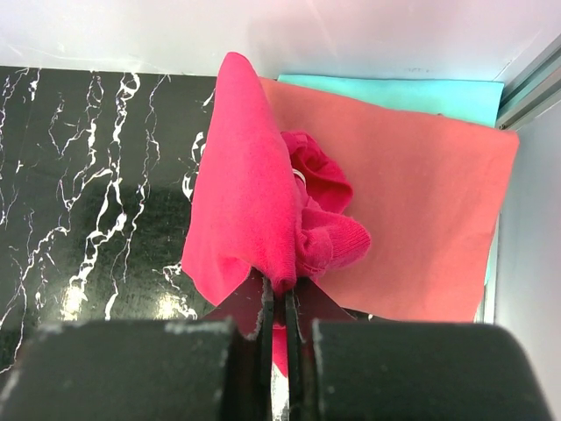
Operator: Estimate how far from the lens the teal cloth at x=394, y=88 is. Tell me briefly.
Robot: 14.0 in.
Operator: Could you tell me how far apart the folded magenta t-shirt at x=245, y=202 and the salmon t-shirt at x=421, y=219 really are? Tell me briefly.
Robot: roughly 9.2 in
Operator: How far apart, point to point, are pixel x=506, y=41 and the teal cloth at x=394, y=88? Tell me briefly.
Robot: Approximately 4.0 in.
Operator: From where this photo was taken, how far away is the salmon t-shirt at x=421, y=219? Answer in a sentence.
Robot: Its depth is about 12.4 in.
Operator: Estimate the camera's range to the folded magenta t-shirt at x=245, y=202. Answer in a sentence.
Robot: That's 5.0 in.
